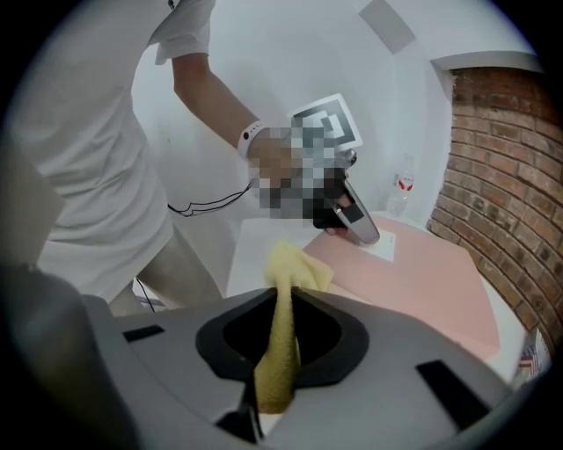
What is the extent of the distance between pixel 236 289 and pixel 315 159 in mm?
213

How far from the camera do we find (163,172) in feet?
1.115

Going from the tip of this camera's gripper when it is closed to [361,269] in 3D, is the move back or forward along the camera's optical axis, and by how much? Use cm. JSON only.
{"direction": "forward", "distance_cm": 4.3}

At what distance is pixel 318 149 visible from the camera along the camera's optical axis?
0.122 meters

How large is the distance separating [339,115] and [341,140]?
1.04 inches

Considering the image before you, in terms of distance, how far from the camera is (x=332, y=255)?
6.85 inches

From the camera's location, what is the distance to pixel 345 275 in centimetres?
14.4

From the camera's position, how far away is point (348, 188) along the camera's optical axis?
137 mm

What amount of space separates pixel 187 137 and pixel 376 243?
56.1 cm

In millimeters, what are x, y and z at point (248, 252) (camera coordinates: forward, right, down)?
(266, -73, 61)

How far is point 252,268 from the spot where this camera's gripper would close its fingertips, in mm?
136

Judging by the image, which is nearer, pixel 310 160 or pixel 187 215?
pixel 310 160

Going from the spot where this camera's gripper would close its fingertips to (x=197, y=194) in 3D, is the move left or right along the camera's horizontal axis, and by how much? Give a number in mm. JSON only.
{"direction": "left", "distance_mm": 287}

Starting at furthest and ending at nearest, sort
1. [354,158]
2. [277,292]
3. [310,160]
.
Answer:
[354,158] → [310,160] → [277,292]

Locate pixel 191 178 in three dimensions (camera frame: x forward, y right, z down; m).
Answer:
(0.375, -0.304, -0.147)

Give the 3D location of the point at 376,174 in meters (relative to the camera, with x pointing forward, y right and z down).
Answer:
(0.489, 0.402, -0.212)

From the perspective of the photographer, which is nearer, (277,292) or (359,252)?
(277,292)

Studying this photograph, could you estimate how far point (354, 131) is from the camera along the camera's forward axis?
10.5 centimetres

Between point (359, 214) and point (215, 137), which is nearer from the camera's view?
point (359, 214)

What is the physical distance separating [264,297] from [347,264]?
119mm

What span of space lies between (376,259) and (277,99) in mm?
486

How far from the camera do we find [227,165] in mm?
386

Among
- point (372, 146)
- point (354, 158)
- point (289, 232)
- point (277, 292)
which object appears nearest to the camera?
point (277, 292)

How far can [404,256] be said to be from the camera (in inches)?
6.26

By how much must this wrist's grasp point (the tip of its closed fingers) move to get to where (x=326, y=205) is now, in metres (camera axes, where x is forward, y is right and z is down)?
(0.053, 0.060, -0.075)

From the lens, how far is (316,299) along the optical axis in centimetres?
8.5

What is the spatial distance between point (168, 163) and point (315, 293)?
0.534 metres
